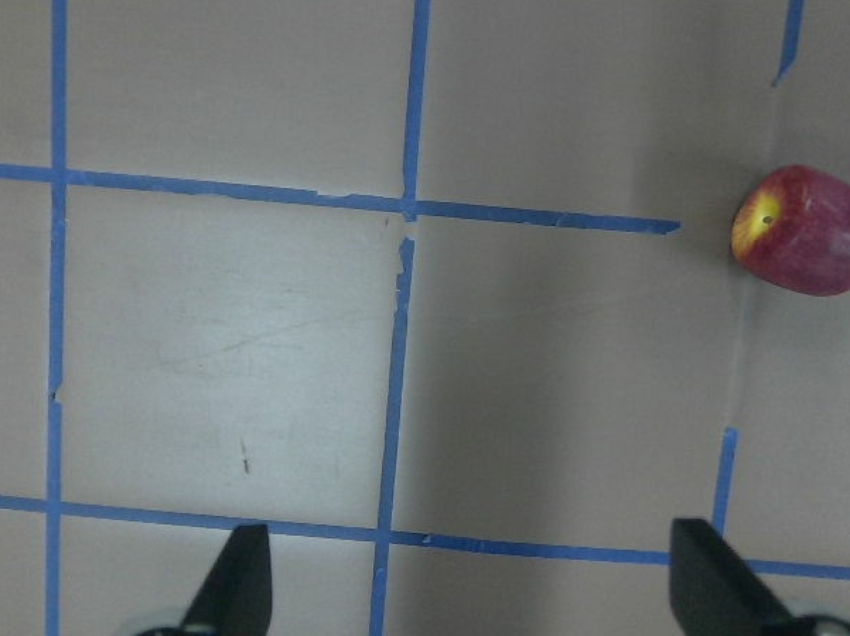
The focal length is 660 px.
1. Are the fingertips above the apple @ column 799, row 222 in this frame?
No.
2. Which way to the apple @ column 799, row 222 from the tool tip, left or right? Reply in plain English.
Going by the photo, right.
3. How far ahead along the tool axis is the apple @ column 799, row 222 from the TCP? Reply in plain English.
Still 24.6 centimeters.
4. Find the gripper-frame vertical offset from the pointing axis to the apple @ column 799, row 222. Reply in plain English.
7.7 centimeters up.
